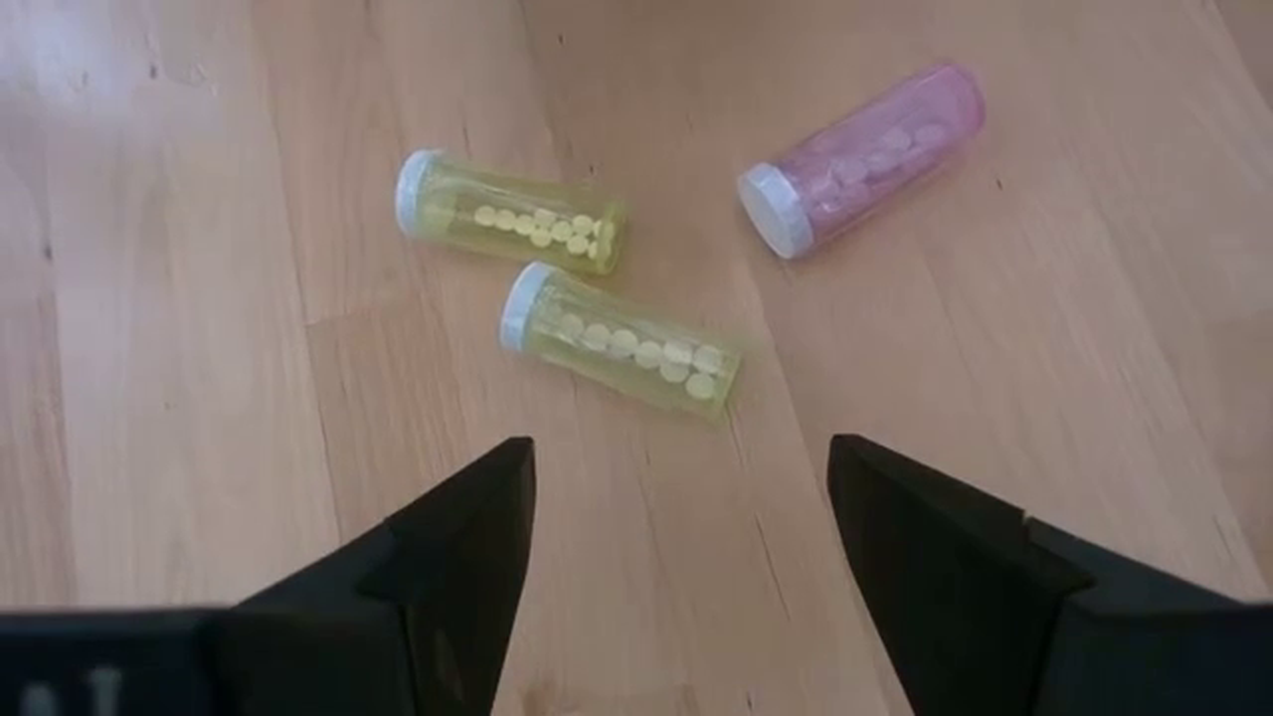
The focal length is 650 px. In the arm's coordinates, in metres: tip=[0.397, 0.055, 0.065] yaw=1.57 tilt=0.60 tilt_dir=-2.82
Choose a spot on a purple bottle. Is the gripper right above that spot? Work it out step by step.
Purple bottle: pixel (866, 156)
Spot straight below the gripper: (730, 479)
Error right in the image ≈ 0.038 m
Error up in the image ≈ 0.079 m
Image right, in the arm's axes = (cos(yaw), sin(yaw)) = (cos(1.57), sin(1.57)) = (0.001, 1.000)
Image up, in the arm's axes = (-sin(yaw), cos(yaw)) = (-1.000, 0.001)
Move = error right × image right + error up × image up = 0.038 × (0.001, 1.000) + 0.079 × (-1.000, 0.001) = (-0.079, 0.038) m
Goal = tip + move = (0.397, 0.055) + (-0.079, 0.038) = (0.318, 0.093) m
Distance to move = √((-0.079)² + 0.038²) = 0.088 m
Lined up (within 0.02 m)? 0.088 ≥ 0.02, so no
